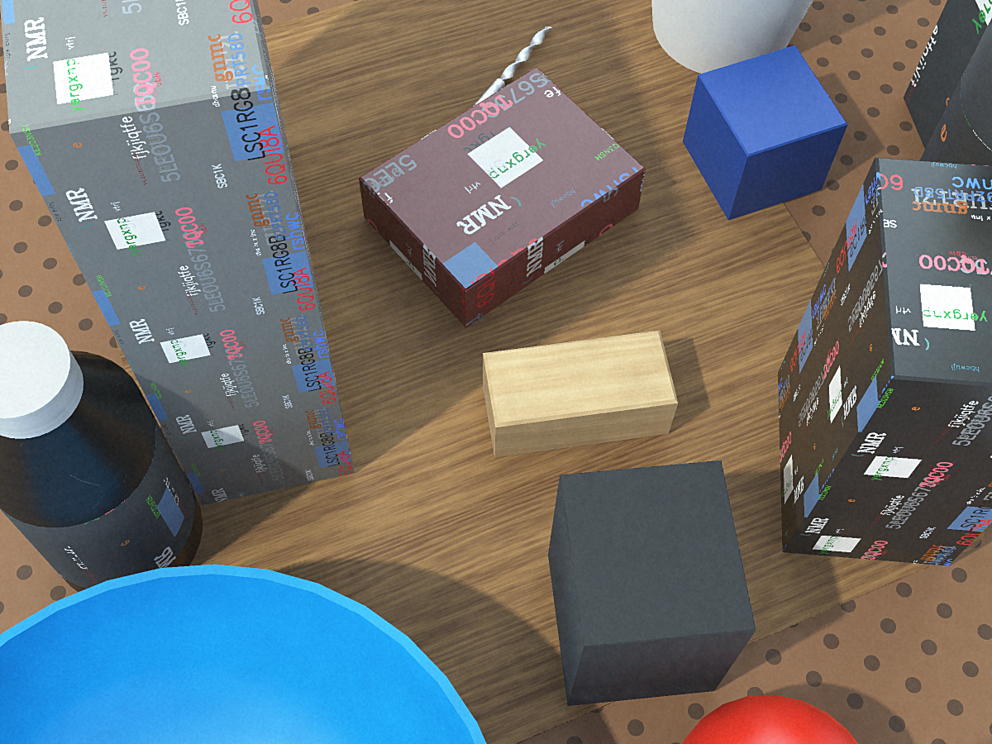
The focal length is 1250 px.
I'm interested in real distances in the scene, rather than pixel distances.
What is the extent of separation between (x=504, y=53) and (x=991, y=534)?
287 millimetres

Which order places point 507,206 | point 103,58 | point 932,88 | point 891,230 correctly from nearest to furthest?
1. point 103,58
2. point 891,230
3. point 507,206
4. point 932,88

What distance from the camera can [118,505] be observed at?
14.83 inches

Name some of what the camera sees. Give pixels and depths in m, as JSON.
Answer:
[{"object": "block", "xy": [578, 393], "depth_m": 0.448}, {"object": "bottle", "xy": [88, 464], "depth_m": 0.359}]

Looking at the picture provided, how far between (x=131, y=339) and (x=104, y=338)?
0.150m

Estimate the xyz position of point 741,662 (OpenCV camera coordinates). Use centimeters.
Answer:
(8.5, 10.1, 43.3)

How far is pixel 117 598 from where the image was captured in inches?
14.88

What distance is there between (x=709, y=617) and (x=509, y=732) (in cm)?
9.4

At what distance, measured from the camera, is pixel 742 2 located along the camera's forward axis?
50.3cm

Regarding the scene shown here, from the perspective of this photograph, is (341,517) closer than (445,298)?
Yes

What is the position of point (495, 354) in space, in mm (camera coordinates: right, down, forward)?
(0, -6, 455)

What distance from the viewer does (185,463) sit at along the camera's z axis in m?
0.423

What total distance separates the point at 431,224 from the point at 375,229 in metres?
0.040

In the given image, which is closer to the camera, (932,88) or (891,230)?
(891,230)

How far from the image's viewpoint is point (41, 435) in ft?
1.142

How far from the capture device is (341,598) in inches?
14.66

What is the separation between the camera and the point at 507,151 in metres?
0.498

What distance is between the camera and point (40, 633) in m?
0.373
